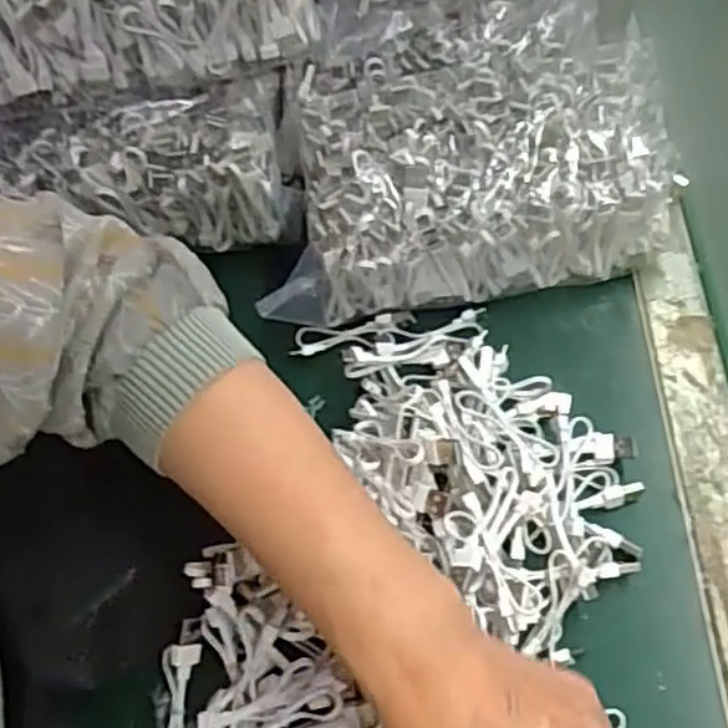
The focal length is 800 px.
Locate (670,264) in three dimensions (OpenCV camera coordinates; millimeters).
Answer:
(202, -65, 500)

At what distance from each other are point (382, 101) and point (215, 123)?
0.10m

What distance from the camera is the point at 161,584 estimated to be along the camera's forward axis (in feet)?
1.35

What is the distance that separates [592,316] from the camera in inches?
19.67

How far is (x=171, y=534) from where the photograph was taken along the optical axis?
420mm

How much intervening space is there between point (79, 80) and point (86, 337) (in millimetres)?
228

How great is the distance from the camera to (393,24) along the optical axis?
505 millimetres

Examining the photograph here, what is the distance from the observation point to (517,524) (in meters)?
0.41

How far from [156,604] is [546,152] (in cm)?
31.4

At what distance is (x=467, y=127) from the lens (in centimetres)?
45.7

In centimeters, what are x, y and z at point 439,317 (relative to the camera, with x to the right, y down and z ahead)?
(5.0, -2.8, 49.3)

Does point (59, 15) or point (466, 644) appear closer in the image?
point (466, 644)

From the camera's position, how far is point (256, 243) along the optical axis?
0.53 meters

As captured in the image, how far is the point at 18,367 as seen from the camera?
291 mm

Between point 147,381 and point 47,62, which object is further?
point 47,62

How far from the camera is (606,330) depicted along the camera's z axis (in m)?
0.49

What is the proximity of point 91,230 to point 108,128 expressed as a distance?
0.586 feet

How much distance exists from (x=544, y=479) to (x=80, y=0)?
1.165 ft

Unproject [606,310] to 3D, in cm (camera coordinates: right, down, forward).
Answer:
(15.9, -3.4, 49.9)

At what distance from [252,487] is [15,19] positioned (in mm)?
300
